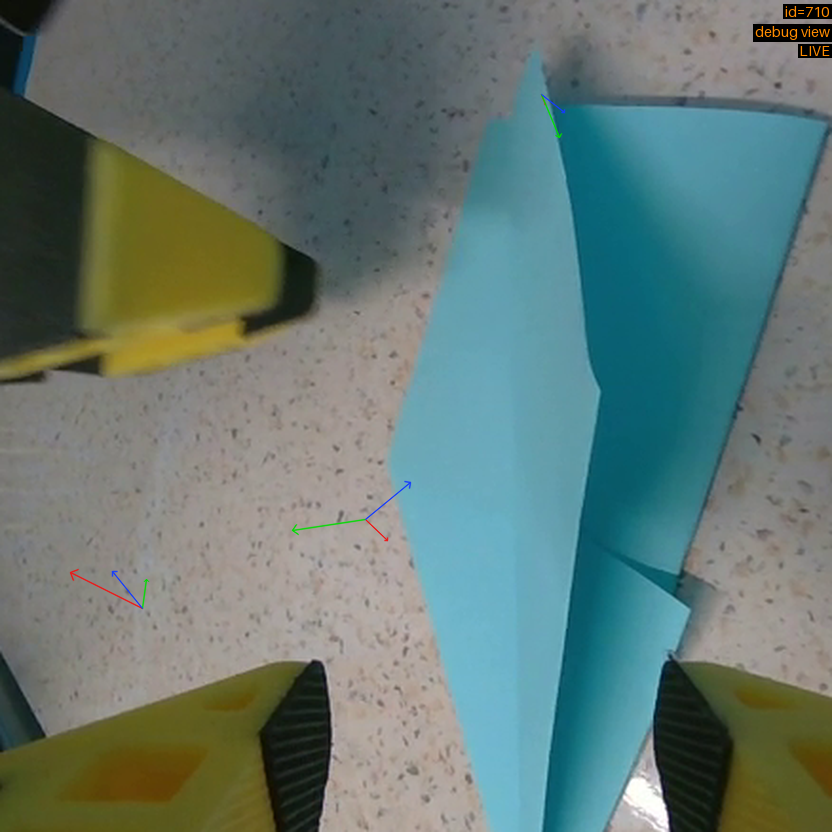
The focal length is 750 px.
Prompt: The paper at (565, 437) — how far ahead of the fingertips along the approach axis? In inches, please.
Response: approx. 3.0in

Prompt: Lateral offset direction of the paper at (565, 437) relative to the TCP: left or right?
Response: right

